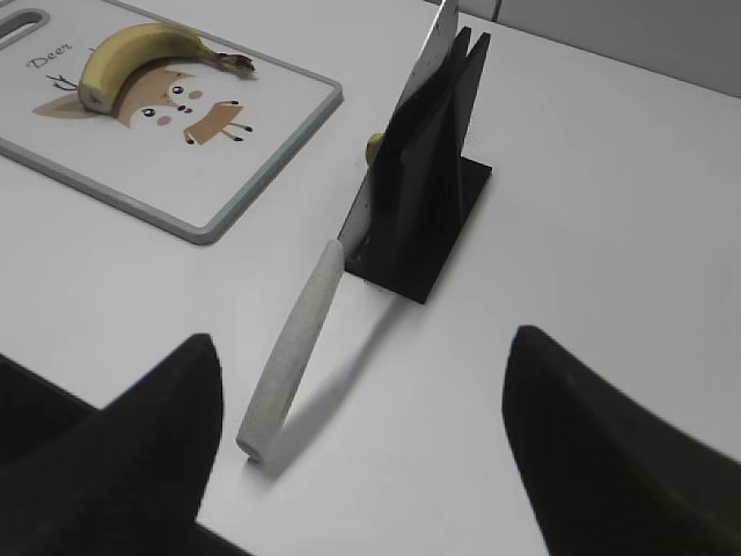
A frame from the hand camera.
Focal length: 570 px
Not the length, the width: how wide is the pale speckled knife handle? Use metres. No need to be exact. 0.02
Depth reading at the black stand at (425, 188)? Use metres. No need to be exact. 0.39
Please tell me how long the pale speckled knife handle is. Use metres. No need to be exact. 0.12
What depth does the camera see the pale speckled knife handle at? Use metres. No need to be exact. 0.29
